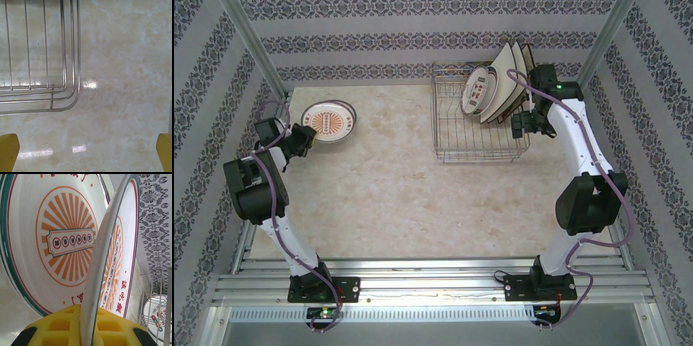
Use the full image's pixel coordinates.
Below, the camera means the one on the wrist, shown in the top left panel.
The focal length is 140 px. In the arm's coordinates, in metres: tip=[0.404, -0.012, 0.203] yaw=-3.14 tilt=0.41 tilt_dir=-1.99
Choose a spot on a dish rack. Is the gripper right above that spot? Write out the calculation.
Dish rack: pixel (78, 53)
Going straight down, the gripper lands at: (70, 97)
Error right in the picture ≈ 0.017 m
Error up in the picture ≈ 0.087 m
Picture right, in the arm's axes = (cos(yaw), sin(yaw)) = (cos(-3.14), sin(-3.14)) = (-1.000, -0.002)
Picture up, in the arm's axes = (-sin(yaw), cos(yaw)) = (0.002, -1.000)
Move = error right × picture right + error up × picture up = 0.017 × (-1.000, -0.002) + 0.087 × (0.002, -1.000) = (-0.017, -0.087) m
Goal = tip + move = (0.404, -0.012) + (-0.017, -0.087) = (0.387, -0.099) m
Distance to move = √((-0.017)² + (-0.087)²) = 0.089 m
Lined up (within 0.02 m)? 0.089 ≥ 0.02, so no
